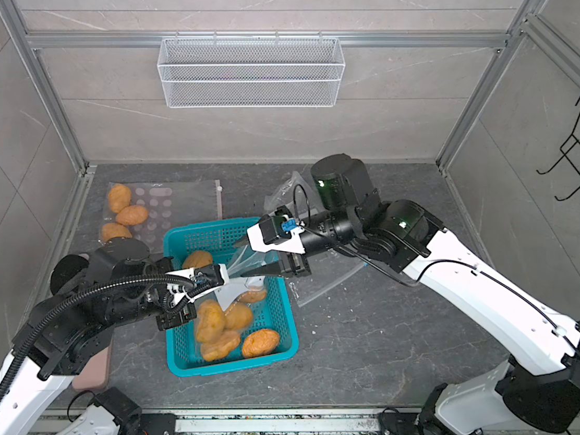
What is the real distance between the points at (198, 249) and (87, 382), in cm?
38.3
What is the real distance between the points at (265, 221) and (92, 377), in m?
0.547
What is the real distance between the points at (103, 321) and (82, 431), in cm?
26.2
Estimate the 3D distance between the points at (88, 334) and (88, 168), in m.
0.926
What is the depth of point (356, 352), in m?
0.858
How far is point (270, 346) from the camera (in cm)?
81.0
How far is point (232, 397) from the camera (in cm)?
80.2
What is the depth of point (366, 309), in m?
0.926
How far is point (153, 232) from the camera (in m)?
1.058
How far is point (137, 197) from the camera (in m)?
1.124
